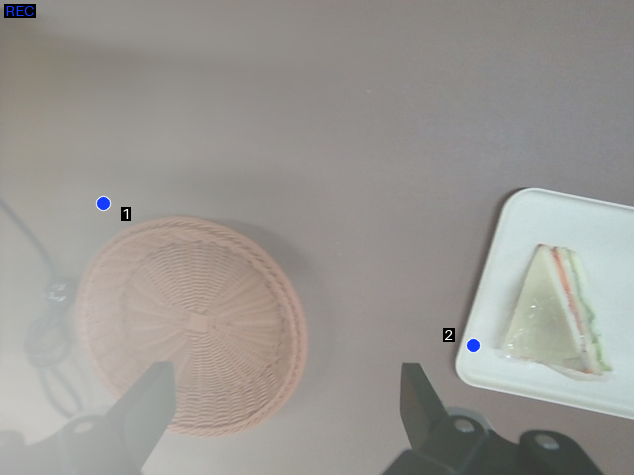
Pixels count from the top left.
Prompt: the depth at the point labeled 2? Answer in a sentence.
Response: The distance between the lens and the point labeled 2 is 497 millimetres.

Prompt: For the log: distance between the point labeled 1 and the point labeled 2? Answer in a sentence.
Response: The vector from the point labeled 1 to the point labeled 2 has a length of 515 millimetres.

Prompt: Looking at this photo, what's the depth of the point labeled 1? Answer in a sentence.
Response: Relative to the camera, the point labeled 1 sits at a depth of 497 millimetres.

